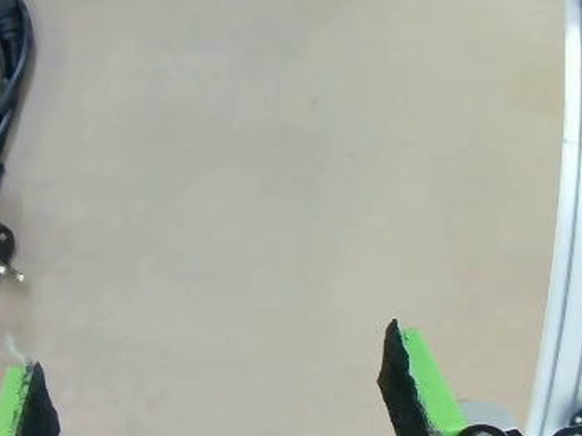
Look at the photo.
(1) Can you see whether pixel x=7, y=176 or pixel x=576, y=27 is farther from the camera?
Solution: Pixel x=576, y=27.
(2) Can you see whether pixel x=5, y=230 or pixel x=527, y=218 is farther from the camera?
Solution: Pixel x=527, y=218.
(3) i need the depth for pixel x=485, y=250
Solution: 34.2 cm.
